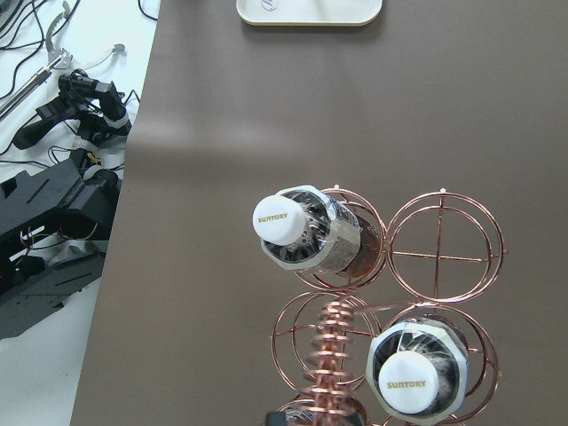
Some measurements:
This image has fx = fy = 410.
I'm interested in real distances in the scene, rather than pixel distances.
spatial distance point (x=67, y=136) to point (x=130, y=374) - 0.452 meters
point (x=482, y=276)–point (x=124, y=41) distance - 0.741 meters
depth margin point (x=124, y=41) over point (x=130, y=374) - 0.215 meters
